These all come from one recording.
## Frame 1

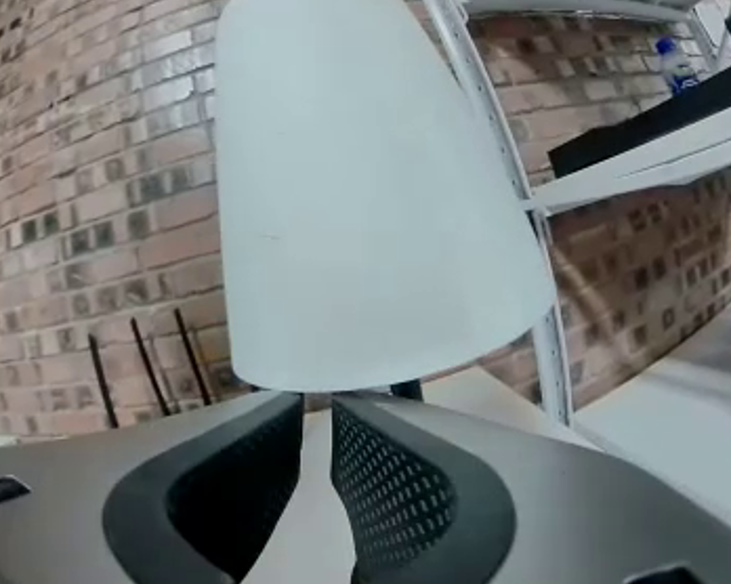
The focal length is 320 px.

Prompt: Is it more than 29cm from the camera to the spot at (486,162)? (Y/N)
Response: N

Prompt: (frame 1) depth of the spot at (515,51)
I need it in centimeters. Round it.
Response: The spot at (515,51) sits about 56cm away.

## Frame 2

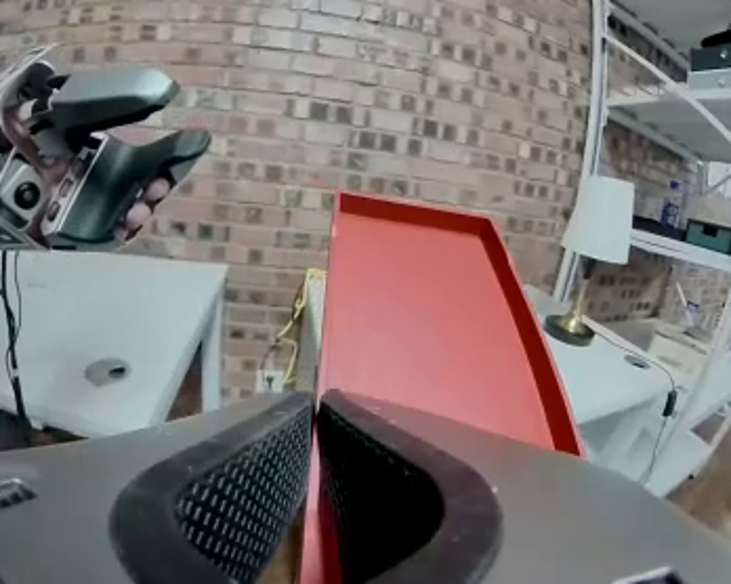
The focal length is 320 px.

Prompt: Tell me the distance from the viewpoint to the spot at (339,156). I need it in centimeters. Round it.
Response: The depth is 86cm.

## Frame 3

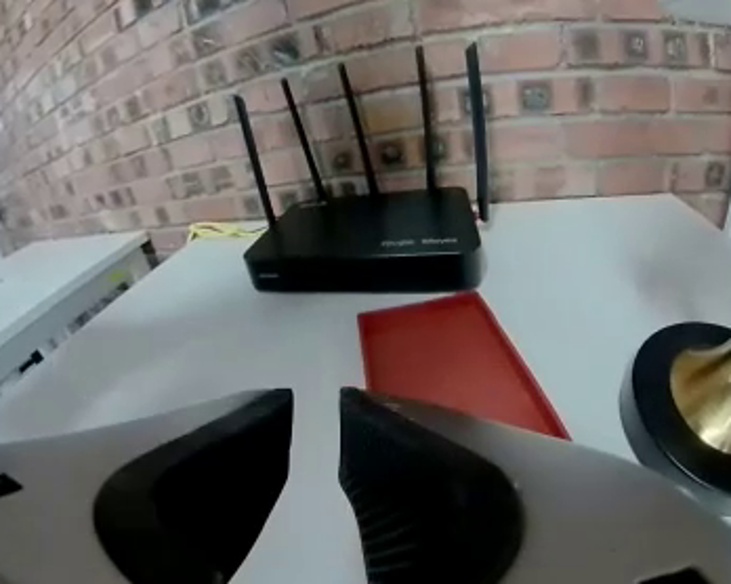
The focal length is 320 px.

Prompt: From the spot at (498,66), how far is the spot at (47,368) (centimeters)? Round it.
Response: ~73cm

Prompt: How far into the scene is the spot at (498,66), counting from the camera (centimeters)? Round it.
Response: The depth is 36cm.

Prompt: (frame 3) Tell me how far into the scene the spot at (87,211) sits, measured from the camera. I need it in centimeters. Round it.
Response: 71cm from the camera.

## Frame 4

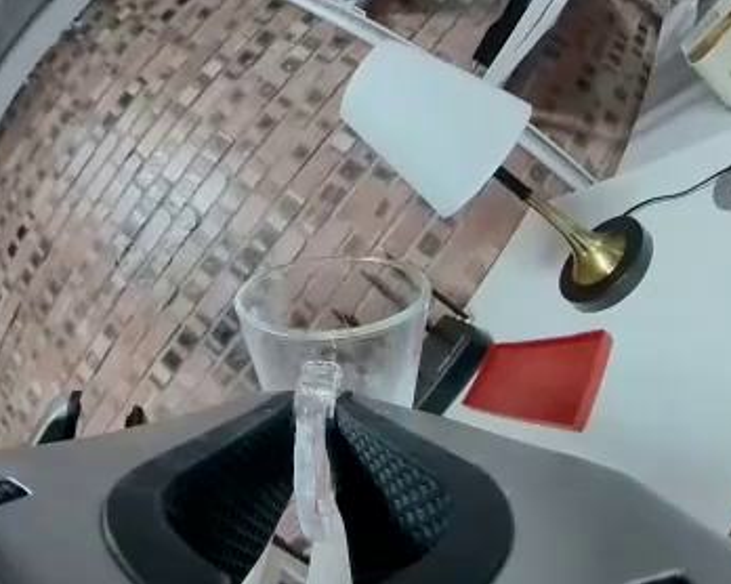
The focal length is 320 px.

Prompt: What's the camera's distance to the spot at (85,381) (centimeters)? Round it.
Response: Its depth is about 74cm.

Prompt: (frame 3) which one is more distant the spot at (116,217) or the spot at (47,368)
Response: Farther: the spot at (116,217)

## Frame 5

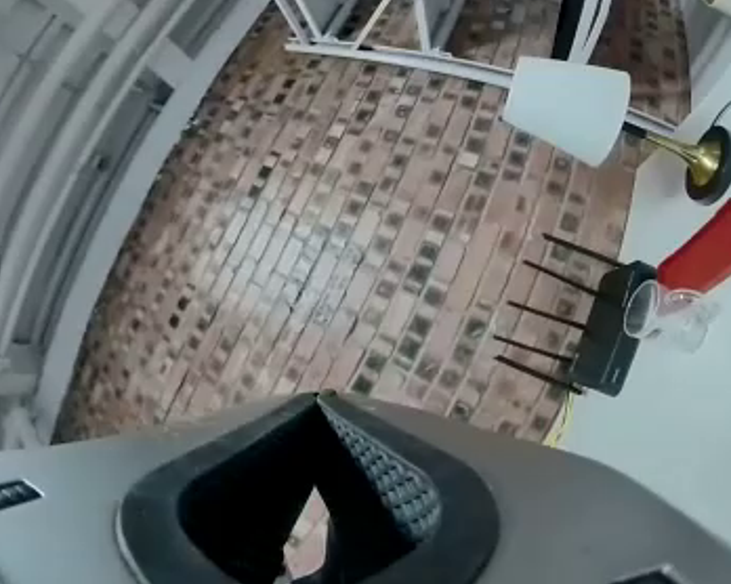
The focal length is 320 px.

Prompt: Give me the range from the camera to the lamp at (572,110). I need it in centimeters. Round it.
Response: Approximately 41cm.

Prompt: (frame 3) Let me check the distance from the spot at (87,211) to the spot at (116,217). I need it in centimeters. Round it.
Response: It's about 15cm.

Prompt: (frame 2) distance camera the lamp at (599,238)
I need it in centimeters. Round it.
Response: Somewhere near 65cm.

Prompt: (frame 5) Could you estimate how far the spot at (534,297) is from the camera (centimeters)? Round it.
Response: Estimated at 80cm.

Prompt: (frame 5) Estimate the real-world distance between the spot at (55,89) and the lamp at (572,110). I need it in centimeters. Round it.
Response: Best guess: 170cm.

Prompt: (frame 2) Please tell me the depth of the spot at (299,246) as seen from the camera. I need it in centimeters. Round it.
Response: About 94cm from the camera.

